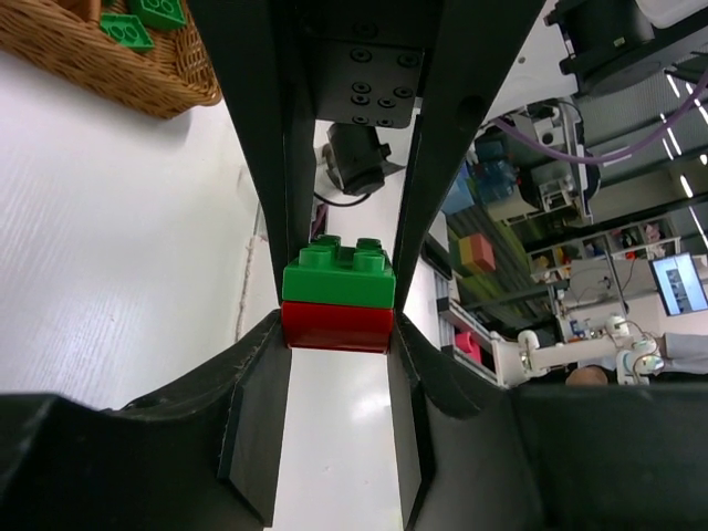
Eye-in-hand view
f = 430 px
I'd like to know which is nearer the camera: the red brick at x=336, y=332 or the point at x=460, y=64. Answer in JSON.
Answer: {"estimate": "point at x=460, y=64"}
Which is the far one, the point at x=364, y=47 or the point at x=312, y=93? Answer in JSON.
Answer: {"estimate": "point at x=312, y=93"}
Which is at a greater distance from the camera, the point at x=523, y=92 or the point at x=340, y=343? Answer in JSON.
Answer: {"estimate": "point at x=523, y=92"}
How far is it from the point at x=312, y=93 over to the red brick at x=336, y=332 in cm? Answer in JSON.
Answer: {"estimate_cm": 8.9}
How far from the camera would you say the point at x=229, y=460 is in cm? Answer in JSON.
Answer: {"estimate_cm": 7.7}
